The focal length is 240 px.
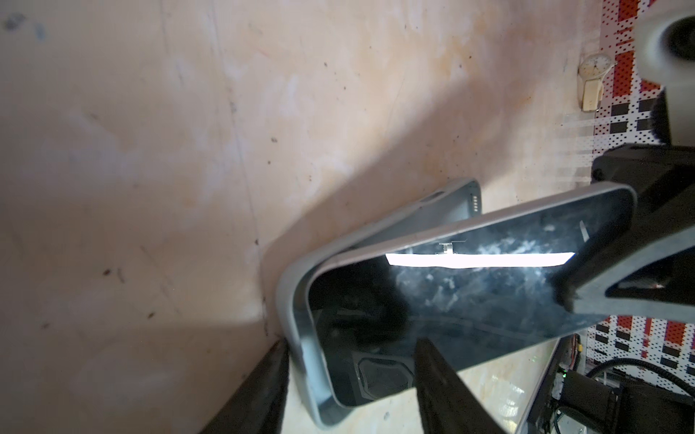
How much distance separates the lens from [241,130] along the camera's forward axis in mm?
80

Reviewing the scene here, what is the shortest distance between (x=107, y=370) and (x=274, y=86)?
92mm

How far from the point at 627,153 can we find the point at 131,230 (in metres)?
0.239

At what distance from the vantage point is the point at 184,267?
7.5cm

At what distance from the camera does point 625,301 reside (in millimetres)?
110

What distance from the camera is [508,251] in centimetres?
10.0

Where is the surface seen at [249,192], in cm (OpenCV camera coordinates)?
(-3.5, -0.7, 8.4)

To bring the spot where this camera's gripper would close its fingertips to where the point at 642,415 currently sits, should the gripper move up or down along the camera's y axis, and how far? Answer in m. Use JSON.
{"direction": "down", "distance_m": 0.176}

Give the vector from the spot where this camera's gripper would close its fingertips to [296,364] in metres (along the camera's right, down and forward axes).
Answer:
(-0.022, 0.005, 0.003)

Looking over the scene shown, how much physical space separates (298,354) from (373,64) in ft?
0.387

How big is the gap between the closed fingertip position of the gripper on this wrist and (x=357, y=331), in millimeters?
9

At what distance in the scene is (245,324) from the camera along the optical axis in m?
0.089

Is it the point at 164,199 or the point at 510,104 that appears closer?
the point at 164,199

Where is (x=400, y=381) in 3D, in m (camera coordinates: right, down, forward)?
(0.021, 0.068, 0.107)

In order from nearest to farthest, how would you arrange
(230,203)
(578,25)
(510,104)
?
(230,203), (510,104), (578,25)

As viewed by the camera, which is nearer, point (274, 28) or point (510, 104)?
point (274, 28)

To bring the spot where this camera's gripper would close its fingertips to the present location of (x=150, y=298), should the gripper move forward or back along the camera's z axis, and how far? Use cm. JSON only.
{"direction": "back", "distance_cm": 2.4}

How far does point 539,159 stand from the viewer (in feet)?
0.884

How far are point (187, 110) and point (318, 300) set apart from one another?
0.232 ft

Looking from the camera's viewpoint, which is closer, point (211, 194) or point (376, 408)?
point (211, 194)

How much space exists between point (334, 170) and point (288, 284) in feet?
0.152

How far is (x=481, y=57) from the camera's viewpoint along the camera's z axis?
169mm

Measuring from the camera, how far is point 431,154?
5.68 inches

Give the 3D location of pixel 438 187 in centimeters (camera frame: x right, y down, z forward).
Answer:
(5.3, -1.5, 15.2)

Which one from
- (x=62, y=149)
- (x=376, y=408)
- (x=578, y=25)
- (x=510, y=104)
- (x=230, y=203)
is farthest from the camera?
(x=578, y=25)

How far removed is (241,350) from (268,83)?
0.089 metres

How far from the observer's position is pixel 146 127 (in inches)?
2.58
